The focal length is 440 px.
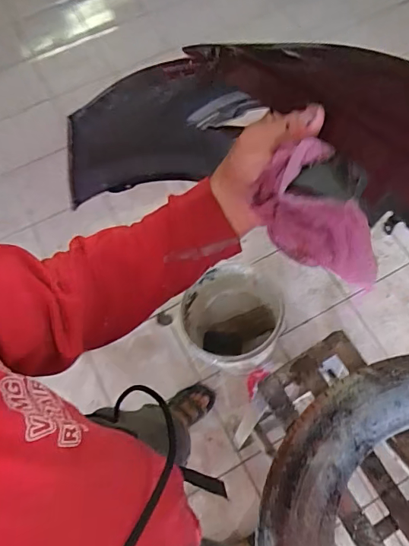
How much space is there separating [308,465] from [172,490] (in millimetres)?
241

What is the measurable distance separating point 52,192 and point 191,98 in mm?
1360

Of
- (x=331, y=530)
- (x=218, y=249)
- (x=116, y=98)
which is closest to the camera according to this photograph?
(x=218, y=249)

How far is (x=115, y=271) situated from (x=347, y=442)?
1.362 ft

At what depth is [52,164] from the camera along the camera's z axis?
193.7 centimetres

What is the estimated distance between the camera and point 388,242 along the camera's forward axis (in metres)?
1.57

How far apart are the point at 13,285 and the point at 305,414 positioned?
0.45 metres

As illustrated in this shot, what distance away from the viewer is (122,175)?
0.94 meters

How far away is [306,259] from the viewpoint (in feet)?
1.31

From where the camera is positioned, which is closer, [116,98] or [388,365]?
[388,365]

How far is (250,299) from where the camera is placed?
1417mm

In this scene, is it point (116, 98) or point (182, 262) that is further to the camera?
point (116, 98)

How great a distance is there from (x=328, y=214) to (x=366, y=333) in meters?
1.23

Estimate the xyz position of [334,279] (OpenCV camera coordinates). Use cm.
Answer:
(46.7, 2.5, 148.6)

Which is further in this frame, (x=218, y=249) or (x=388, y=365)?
(x=388, y=365)

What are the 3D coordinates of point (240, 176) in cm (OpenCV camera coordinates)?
(3.4, -8.1, 37.5)

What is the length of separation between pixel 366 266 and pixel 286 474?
0.34 metres

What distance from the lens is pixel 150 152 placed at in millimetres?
905

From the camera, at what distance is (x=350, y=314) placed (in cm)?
146.2

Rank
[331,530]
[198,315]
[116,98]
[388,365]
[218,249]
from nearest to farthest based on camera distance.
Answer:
[218,249], [331,530], [388,365], [116,98], [198,315]

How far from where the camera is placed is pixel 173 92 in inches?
30.54

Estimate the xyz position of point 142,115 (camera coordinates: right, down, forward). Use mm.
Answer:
(-98, -274, 813)

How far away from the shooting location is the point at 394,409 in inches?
23.58
